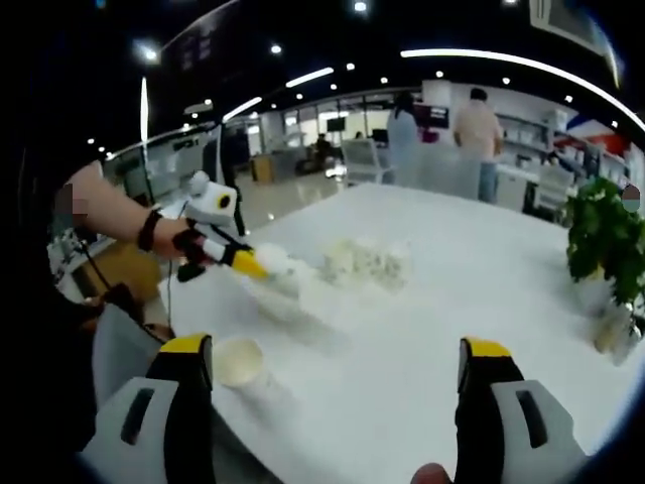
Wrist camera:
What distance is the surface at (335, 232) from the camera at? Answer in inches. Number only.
27.1
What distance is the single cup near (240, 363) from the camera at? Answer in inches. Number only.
7.9
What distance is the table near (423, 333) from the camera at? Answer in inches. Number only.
12.7
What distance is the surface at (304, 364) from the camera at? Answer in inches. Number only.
11.6
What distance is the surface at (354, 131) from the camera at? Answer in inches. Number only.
209.1
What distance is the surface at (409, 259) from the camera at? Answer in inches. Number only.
15.6
